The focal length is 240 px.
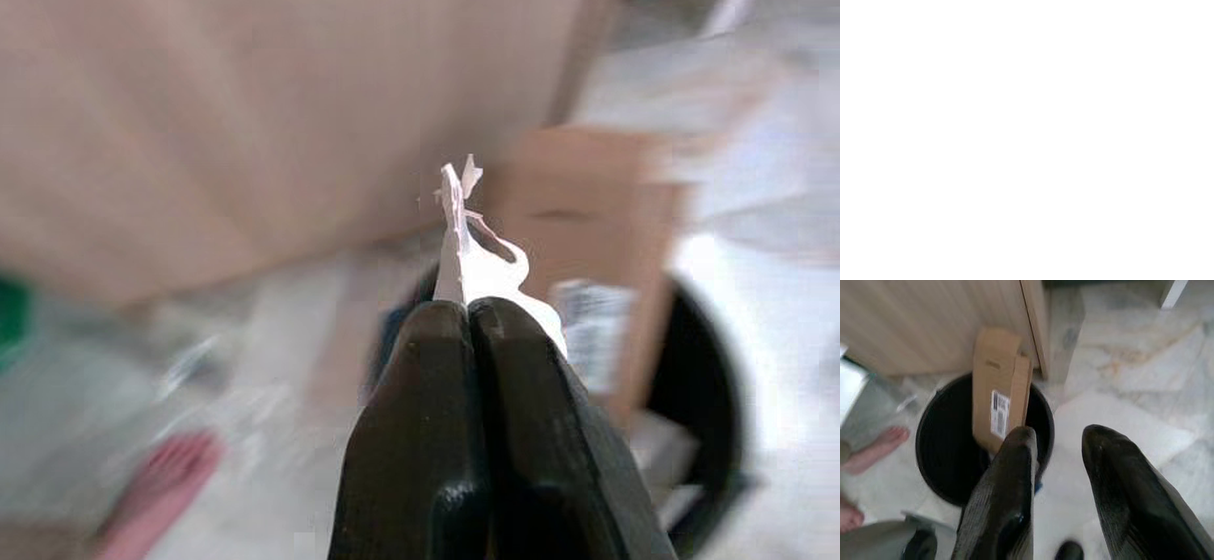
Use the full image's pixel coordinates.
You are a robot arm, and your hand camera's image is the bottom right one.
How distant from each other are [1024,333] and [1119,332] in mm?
399

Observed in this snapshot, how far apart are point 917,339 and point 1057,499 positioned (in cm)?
56.9

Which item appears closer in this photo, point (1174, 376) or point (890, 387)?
point (1174, 376)

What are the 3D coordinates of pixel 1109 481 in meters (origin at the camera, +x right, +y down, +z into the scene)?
(0.025, 0.019, 0.070)

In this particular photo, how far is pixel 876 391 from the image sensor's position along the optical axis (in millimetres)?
906

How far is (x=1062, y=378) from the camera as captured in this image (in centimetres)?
77.6

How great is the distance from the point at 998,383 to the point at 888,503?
0.644 metres

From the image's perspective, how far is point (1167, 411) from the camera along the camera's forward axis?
693 mm

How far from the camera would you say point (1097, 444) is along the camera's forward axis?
0.258 ft

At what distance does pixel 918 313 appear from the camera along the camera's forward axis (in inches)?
19.46

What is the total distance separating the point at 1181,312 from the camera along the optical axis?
76.7 centimetres

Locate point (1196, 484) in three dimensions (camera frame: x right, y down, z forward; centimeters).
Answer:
(46.4, 18.4, 64.0)

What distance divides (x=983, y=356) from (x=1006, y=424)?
0.449 ft

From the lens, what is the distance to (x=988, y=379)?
0.460 meters

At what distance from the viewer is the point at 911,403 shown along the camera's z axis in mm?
868

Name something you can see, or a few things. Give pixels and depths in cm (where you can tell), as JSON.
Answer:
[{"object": "black rubbish bin", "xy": [939, 450]}, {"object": "tall cardboard box", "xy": [996, 391], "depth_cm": 45.7}]

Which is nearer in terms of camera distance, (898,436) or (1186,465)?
(1186,465)

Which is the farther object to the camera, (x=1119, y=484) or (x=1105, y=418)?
(x=1105, y=418)
